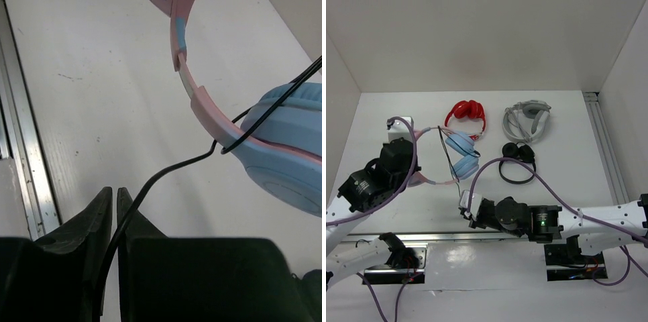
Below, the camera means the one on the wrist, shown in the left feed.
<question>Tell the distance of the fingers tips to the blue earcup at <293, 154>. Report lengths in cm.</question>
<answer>9.6</answer>
